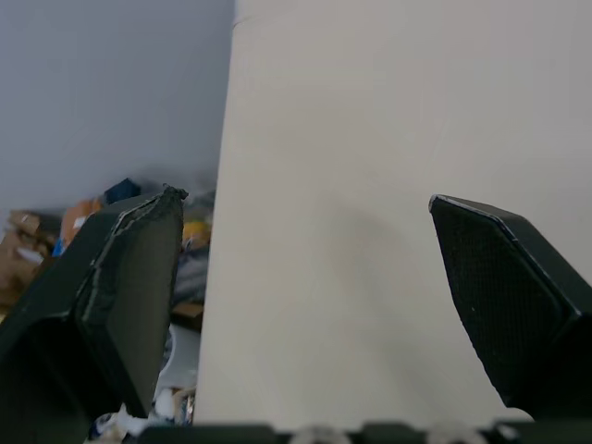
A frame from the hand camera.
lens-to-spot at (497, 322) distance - 3 inches
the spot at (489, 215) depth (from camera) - 3 inches
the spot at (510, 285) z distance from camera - 3 inches
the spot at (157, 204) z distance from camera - 3 inches
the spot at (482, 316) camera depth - 3 inches
